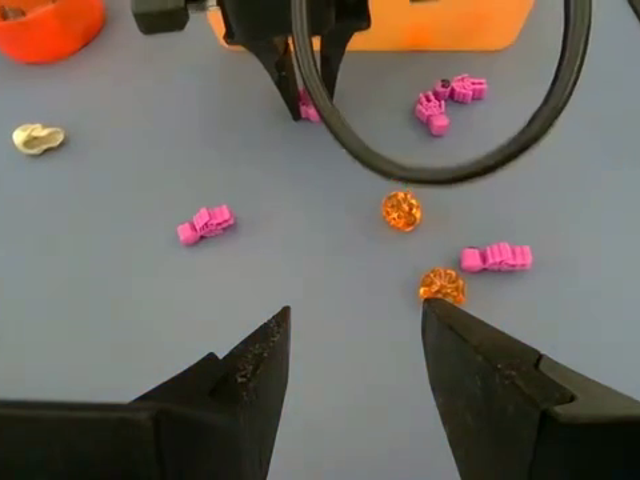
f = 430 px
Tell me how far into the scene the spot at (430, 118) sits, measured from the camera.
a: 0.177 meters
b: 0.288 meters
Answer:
b
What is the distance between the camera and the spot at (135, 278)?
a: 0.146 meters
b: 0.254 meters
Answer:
b
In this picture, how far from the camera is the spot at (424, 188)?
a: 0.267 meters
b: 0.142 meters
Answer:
a
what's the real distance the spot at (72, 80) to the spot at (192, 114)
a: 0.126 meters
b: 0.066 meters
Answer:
a
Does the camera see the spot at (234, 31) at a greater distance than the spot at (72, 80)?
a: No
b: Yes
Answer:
a
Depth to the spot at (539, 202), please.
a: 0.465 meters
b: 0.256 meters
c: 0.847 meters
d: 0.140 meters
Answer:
b
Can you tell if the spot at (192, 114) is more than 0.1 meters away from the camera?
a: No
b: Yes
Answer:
b
